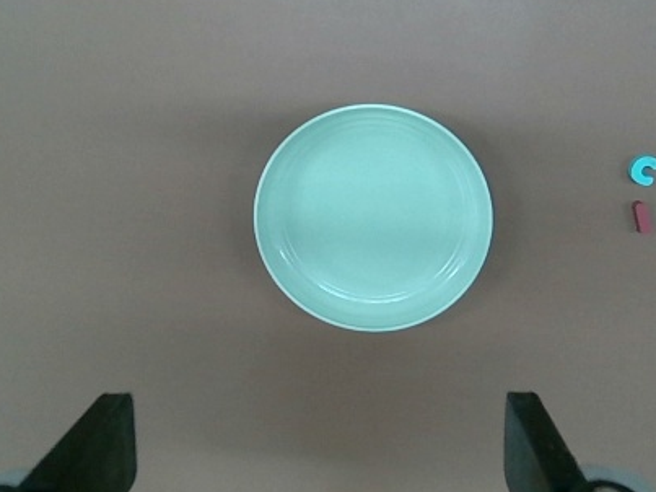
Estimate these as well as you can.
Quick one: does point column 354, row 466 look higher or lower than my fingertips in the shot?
lower
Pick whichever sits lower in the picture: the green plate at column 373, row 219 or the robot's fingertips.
the robot's fingertips
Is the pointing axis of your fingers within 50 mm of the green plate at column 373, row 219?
yes
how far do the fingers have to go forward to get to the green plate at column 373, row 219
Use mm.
about 380 mm
